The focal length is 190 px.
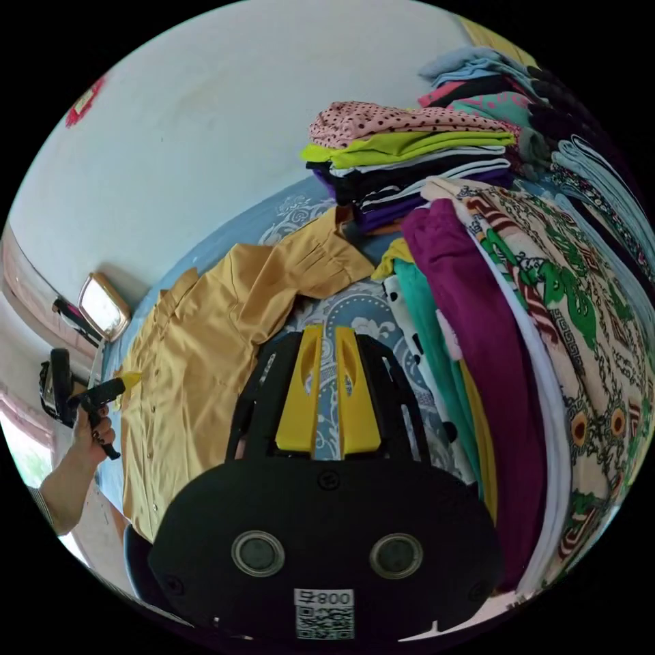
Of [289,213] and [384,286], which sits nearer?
[384,286]

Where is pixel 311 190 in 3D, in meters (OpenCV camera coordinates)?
(-0.058, -0.467, 0.535)

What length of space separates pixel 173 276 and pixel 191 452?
0.747m

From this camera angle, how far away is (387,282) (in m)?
0.237

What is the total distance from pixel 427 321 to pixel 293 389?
0.153 m

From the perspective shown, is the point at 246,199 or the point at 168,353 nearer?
the point at 168,353

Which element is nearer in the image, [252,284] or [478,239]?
[478,239]

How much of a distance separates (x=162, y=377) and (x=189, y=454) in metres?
0.235

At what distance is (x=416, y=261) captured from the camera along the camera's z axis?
17.1 cm

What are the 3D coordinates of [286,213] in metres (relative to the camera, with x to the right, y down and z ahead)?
(-0.128, -0.354, 0.503)

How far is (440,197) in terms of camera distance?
138 millimetres

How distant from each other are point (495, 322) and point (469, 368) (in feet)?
0.135

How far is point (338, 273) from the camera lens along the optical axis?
0.990 feet

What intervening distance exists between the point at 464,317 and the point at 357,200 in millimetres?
253

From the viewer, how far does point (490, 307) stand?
11.0 centimetres

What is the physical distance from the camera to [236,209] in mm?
661

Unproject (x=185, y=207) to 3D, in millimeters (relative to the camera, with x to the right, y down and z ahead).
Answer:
(-603, -523, 567)

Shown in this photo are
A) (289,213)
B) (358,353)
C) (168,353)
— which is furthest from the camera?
(289,213)

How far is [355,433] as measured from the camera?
2.45 inches

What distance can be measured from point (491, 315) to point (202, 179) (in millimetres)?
945

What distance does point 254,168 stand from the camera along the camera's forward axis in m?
0.554

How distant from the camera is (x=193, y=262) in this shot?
0.610 metres

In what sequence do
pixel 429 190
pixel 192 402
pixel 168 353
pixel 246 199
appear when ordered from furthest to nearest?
pixel 246 199 → pixel 168 353 → pixel 192 402 → pixel 429 190
